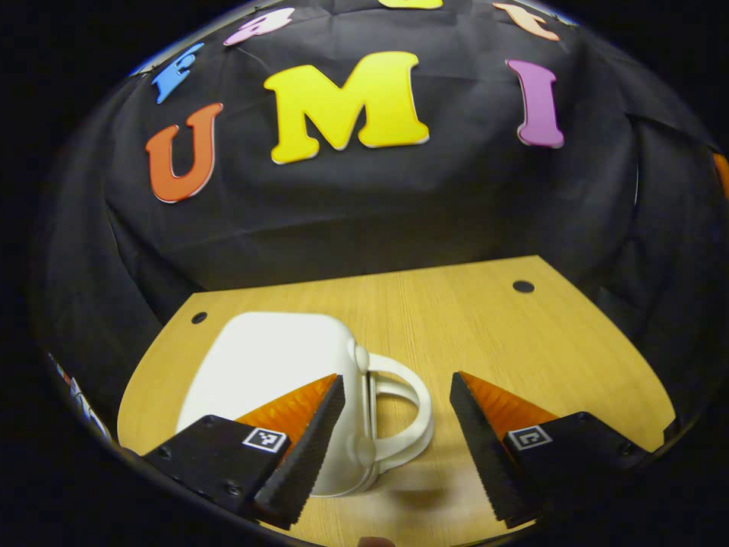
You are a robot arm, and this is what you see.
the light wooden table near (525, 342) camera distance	33.4 cm
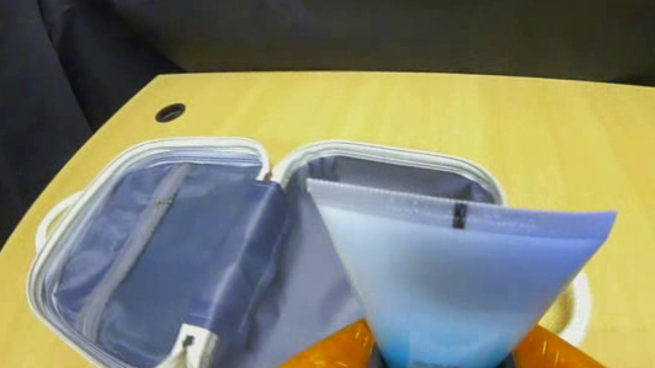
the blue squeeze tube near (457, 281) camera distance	7.1 cm
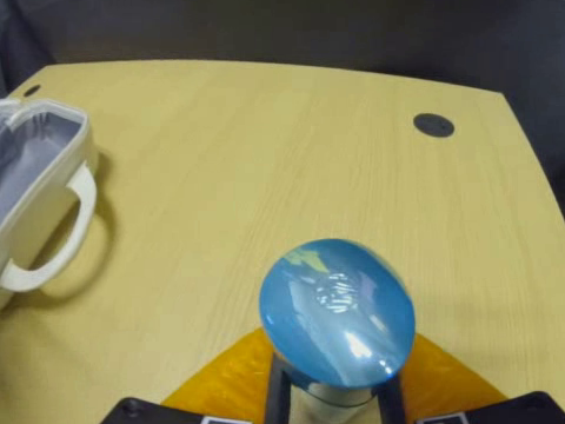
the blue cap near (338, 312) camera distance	8.9 cm
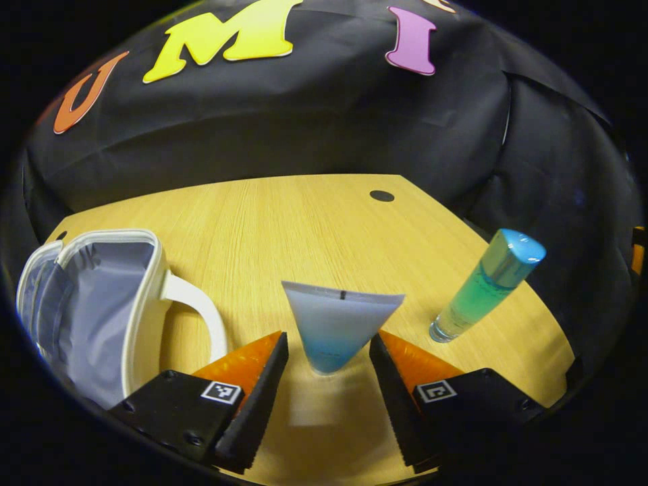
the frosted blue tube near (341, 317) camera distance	8.2 cm
